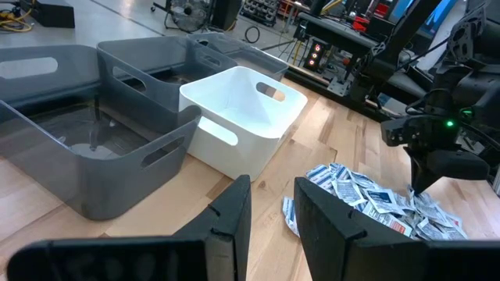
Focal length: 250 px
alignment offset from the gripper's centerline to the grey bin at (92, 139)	left: 22 cm and down: 6 cm
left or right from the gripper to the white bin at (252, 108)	left
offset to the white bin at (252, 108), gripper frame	left: 1 cm, down: 5 cm and forward: 37 cm
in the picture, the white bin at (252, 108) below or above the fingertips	above
